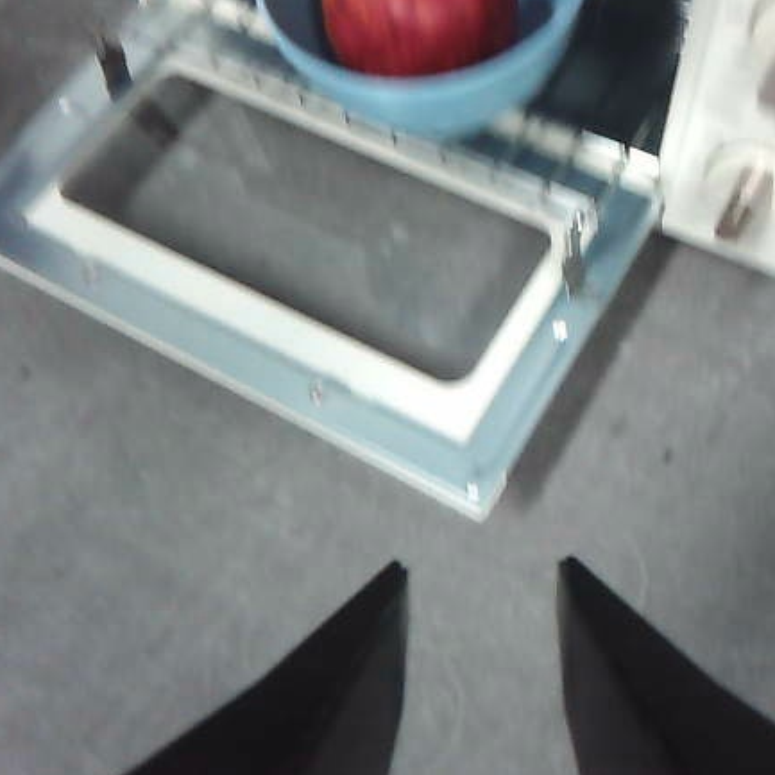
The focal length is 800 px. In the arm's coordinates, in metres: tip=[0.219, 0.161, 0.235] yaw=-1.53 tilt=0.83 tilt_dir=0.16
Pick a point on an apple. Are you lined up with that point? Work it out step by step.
Apple: pixel (416, 13)
Where the gripper would land, going straight down: (547, 708)
Offset right in the picture ≈ -0.031 m
Offset up in the picture ≈ 0.207 m
Picture right, in the arm's axes = (cos(yaw), sin(yaw)) = (cos(-1.53), sin(-1.53)) = (0.041, -0.999)
Picture up, in the arm's axes = (-sin(yaw), cos(yaw)) = (0.999, 0.041)
Move = offset right × picture right + offset up × picture up = -0.031 × (0.041, -0.999) + 0.207 × (0.999, 0.041) = (0.206, 0.039) m
Goal = tip + move = (0.219, 0.161) + (0.206, 0.039) = (0.425, 0.200) m
Distance to move = √(0.206² + 0.039²) = 0.210 m
Lined up (within 0.02 m)? 0.210 ≥ 0.02, so no
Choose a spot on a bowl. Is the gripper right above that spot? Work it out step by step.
Bowl: pixel (491, 90)
Where the gripper would land, going straight down: (547, 708)
Offset right in the picture ≈ -0.007 m
Offset up in the picture ≈ 0.189 m
Picture right, in the arm's axes = (cos(yaw), sin(yaw)) = (cos(-1.53), sin(-1.53)) = (0.041, -0.999)
Picture up, in the arm's axes = (-sin(yaw), cos(yaw)) = (0.999, 0.041)
Move = offset right × picture right + offset up × picture up = -0.007 × (0.041, -0.999) + 0.189 × (0.999, 0.041) = (0.189, 0.015) m
Goal = tip + move = (0.219, 0.161) + (0.189, 0.015) = (0.408, 0.176) m
Distance to move = √(0.189² + 0.015²) = 0.190 m
Lined up (within 0.02 m)? 0.190 ≥ 0.02, so no
